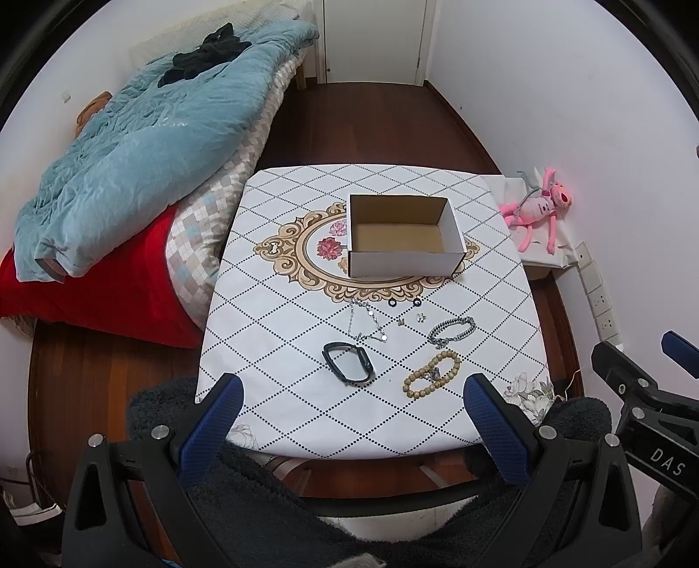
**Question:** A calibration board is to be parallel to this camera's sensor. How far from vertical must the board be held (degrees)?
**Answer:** 62 deg

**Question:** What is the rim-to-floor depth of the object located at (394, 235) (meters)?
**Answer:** 0.065 m

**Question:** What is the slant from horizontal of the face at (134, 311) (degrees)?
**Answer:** 72 deg

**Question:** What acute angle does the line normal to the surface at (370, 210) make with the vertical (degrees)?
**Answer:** 82 deg

